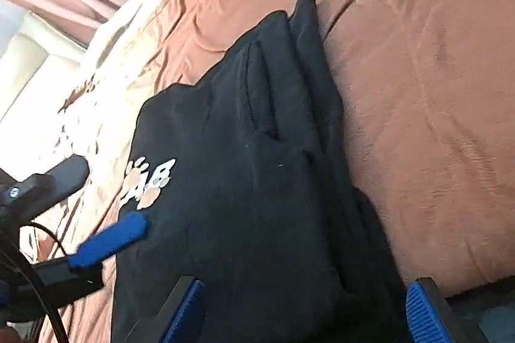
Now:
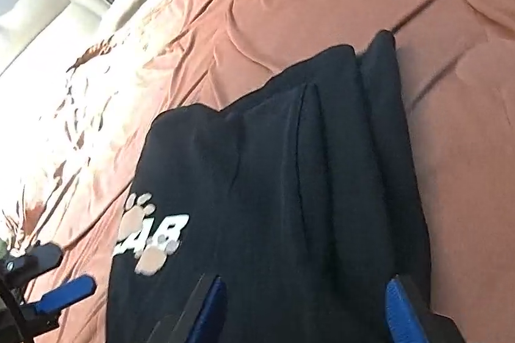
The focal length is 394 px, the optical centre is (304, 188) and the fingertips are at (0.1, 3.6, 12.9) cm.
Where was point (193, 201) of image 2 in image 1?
[177, 148]
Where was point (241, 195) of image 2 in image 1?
[212, 129]
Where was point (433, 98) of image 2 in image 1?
[340, 24]
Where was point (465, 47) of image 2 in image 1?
out of view
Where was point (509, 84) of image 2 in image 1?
out of view
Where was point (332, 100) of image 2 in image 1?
[270, 48]
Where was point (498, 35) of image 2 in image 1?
out of view
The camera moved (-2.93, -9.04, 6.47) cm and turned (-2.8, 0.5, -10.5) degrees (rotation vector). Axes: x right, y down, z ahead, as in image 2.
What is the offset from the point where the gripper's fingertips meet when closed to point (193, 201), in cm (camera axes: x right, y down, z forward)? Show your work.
In image 1: (177, 148)
Lens distortion: small
Corrected for the turn = (177, 148) rotated by (2.8, -0.5, 10.5) degrees = (184, 105)
Disparity in y = 105 − 201 = -96 px
Pixels from centre = 105 − 188 = -83 px
Depth = (focal length × move down − pixels from centre × move ahead) / disparity = (394 × (-9.04) − (-83) × 6.47) / (-96) = (-3561.76 − (-537.01)) / (-96) = -3024.75 / (-96) = 31.5 cm
Right of the camera ≈ -9.2 cm
Down from the camera ≈ 1.0 cm
From the fingertips = (right, down, depth) − fingertips = (-9.2, 1.0, 31.5) − (0.1, 3.6, 12.9) = (-9.3, -2.6, 18.6) cm
Between the fingers? no
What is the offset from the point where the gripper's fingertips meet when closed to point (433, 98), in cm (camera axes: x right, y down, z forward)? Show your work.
In image 1: (340, 24)
Lens distortion: too large to triangulate
Depth by eye ≈ 25.4 cm
Right of the camera ≈ 8.8 cm
Down from the camera ≈ -6.2 cm
From the fingertips = (right, down, depth) − fingertips = (8.8, -6.2, 25.4) − (0.1, 3.6, 12.9) = (8.7, -9.8, 12.5) cm
Between the fingers? no
